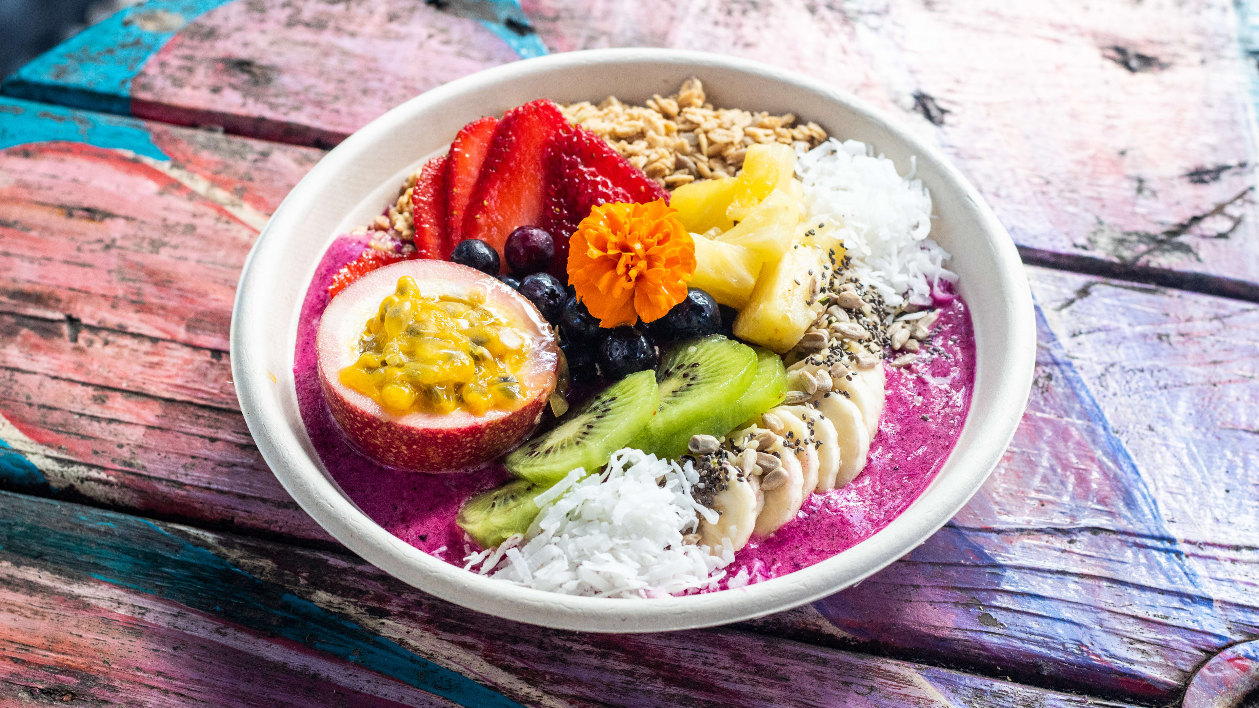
**Question:** Which is closer: the sliced strawberry at (512, 174), the coconut flake pile at (613, 536)? Reply in plain English.
**Answer:** Out of the sliced strawberry at (512, 174) and the coconut flake pile at (613, 536), closest to the camera is the coconut flake pile.

**Question:** Tell me how far into the scene point (1094, 256) sits, measured from the camera. Reply in plain English.
**Answer:** From the lens, point (1094, 256) is about 31.8 cm away.

**Question:** How far away from the viewer does the passion fruit half sit? Reply in plain English.
**Answer:** The scene depth at the passion fruit half is 23.7 cm.

**Question:** How much distance separates the camera from the kiwi slice at (588, 432)? Reply in plain English.
**Answer:** From where the picture was taken, the kiwi slice at (588, 432) is about 23.8 cm away.

**Question:** Can you tell how far the acai bowl at (635, 352) is from the camera? Reply in plain English.
**Answer:** The estimated depth of the acai bowl at (635, 352) from the camera is 25.2 cm.

**Question:** Quick one: depth of point (721, 318)? Reply in plain English.
**Answer:** Measured from the camera, point (721, 318) is 26.3 cm away.

